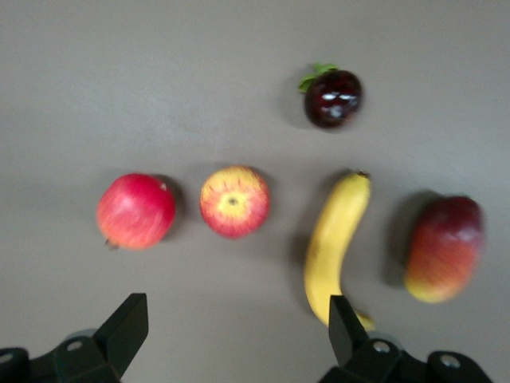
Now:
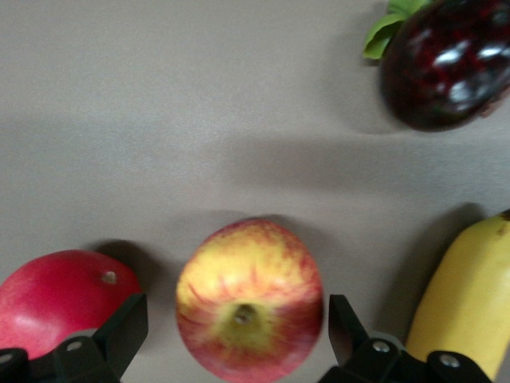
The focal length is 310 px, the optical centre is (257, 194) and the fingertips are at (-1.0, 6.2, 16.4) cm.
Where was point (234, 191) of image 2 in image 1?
[228, 152]
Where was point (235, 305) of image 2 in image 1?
[229, 197]
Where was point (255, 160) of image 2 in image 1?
[240, 136]
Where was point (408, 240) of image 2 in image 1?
[314, 183]
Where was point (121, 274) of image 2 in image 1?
[167, 187]
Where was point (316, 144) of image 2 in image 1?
[273, 130]
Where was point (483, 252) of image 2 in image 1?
[345, 188]
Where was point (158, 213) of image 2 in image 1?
[185, 161]
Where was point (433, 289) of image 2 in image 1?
[324, 206]
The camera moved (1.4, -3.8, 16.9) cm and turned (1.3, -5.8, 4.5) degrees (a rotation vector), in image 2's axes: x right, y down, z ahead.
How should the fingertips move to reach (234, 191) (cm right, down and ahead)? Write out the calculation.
Match in image 1: (228, 152)
Lens distortion: small
With the camera's turn undone = (228, 152) rotated by (-1.3, 5.8, -4.5) degrees = (257, 160)
Parallax in y = 160 − 191 = -31 px
Pixels from centre = 160 − 194 = -34 px
Depth = (focal length × move down − pixels from centre × move ahead) ÷ parallax = (310 × (-3.8) − (-34) × 16.9) ÷ (-31) = (-1178 − (-574.6)) ÷ (-31) = -603.4 ÷ (-31) = 19.5 cm
Right of the camera = (x − centre x) × depth ÷ focal length = (234 − 257) × 19.5 ÷ 310 = -1.4 cm
Down from the camera = (y − centre y) × depth ÷ focal length = (191 − 194) × 19.5 ÷ 310 = -0.2 cm
Offset = (right, down, depth) − fingertips = (-1.4, -0.2, 19.5) − (-1.0, 6.2, 16.4) = (-0.4, -6.4, 3.1) cm
Would the fingertips close on that exact spot? no
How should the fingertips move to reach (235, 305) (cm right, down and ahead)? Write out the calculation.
Match in image 1: (229, 197)
Lens distortion: small
With the camera's turn undone = (229, 197) rotated by (-1.3, 5.8, -4.5) degrees = (261, 205)
Parallax in y = 205 − 305 = -100 px
Pixels from centre = 205 − 194 = 11 px
Depth = (focal length × move down − pixels from centre × move ahead) ÷ parallax = (310 × (-3.8) − 11 × 16.9) ÷ (-100) = (-1178 − 185.9) ÷ (-100) = -1363.9 ÷ (-100) = 13.6 cm
Right of the camera = (x − centre x) × depth ÷ focal length = (235 − 257) × 13.6 ÷ 310 = -1.0 cm
Down from the camera = (y − centre y) × depth ÷ focal length = (305 − 194) × 13.6 ÷ 310 = 4.9 cm
Offset = (right, down, depth) − fingertips = (-1.0, 4.9, 13.6) − (-1.0, 6.2, 16.4) = (0.0, -1.3, -2.8) cm
Would the fingertips close on that exact spot? maybe
